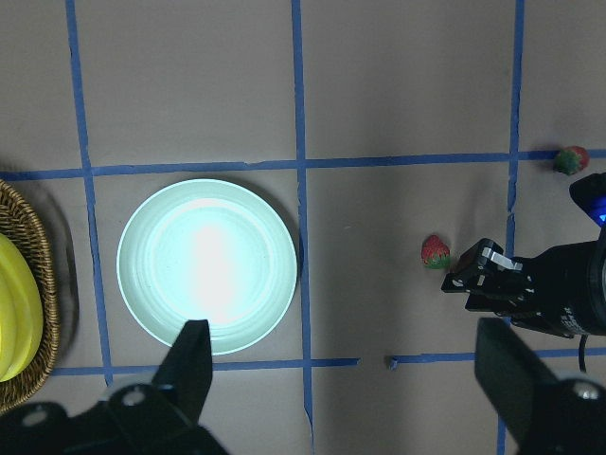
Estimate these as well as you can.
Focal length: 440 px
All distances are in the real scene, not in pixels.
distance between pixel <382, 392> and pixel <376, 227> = 20.4 centimeters
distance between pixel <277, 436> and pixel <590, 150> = 49.6 centimeters
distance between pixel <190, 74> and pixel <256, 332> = 29.2 centimeters
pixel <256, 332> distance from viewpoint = 50.3 centimeters
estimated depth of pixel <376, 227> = 50.4 centimeters
